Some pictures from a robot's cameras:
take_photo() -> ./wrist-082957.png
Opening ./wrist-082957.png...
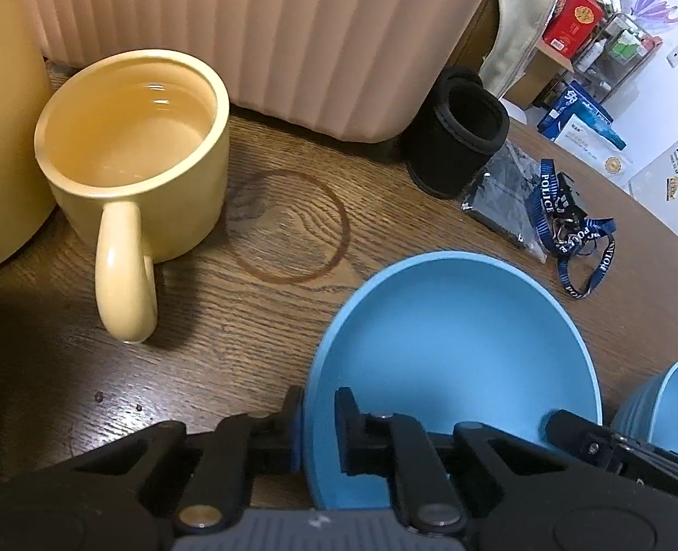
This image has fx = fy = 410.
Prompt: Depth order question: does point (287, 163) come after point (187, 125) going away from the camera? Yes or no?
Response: yes

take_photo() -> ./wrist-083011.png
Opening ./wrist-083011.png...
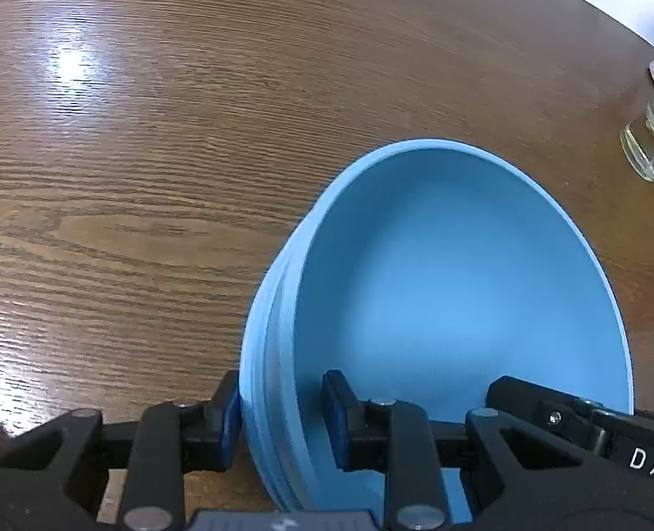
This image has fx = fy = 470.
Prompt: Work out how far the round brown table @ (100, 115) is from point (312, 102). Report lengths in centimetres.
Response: 12.9 cm

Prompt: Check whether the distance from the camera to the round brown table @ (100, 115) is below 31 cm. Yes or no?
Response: yes

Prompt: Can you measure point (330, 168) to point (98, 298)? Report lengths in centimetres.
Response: 14.5 cm

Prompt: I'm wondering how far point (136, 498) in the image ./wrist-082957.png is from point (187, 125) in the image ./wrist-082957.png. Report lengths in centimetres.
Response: 20.1 cm

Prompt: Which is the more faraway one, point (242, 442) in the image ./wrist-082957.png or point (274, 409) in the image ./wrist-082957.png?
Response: point (274, 409) in the image ./wrist-082957.png

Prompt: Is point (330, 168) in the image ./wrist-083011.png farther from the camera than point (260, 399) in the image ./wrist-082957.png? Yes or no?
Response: yes

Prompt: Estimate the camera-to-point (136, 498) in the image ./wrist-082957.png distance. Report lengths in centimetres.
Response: 5.7 cm

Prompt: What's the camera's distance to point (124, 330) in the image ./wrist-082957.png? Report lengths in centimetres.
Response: 15.0 cm

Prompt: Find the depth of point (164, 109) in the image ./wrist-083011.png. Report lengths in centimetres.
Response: 24.6 cm

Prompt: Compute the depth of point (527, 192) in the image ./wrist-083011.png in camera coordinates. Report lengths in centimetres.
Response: 17.1 cm

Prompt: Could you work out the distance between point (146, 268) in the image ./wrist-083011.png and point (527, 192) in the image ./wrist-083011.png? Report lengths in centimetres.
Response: 17.4 cm

